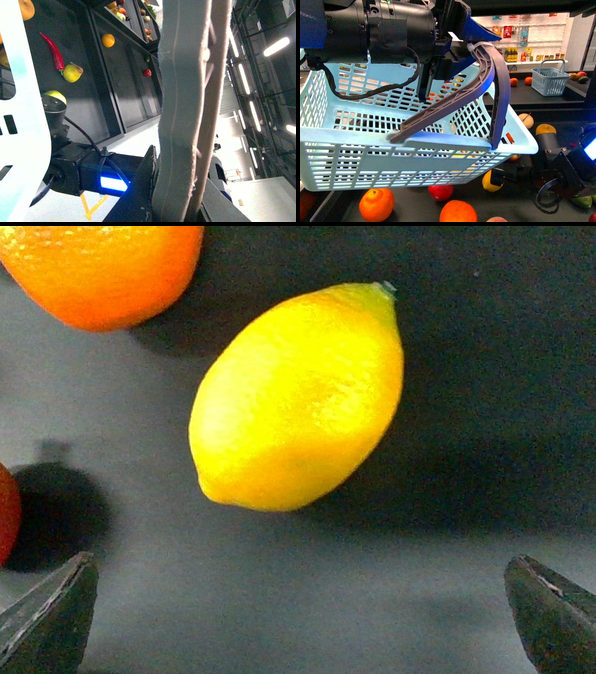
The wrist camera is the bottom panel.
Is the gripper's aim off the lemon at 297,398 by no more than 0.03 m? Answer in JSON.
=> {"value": true}
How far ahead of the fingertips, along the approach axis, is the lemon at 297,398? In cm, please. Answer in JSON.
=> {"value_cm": 5.6}
